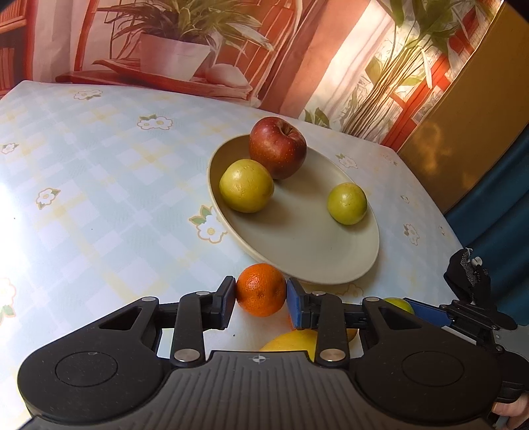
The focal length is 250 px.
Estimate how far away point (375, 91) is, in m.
0.516
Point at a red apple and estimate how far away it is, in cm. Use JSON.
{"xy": [278, 145], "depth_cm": 23.4}
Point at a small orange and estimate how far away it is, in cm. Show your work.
Pixel: (261, 285)
Endpoints: (260, 263), (260, 316)
Span in the image = 316 - 263 = 53 px
Actual span ≈ 3.3 cm
Distance = focal length · actual span / span in the image = 250 · 3.3 / 53 = 15.6 cm
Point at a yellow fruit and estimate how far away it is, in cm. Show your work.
Pixel: (247, 184)
Endpoints: (231, 208), (261, 164)
Span in the image = √((261 - 231)² + (208 - 164)²) = 53 px
Actual span ≈ 4.5 cm
Distance = focal length · actual span / span in the image = 250 · 4.5 / 53 = 21.2 cm
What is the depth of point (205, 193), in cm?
23.1
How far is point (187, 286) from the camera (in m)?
0.171
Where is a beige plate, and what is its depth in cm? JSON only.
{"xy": [294, 235], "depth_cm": 23.7}
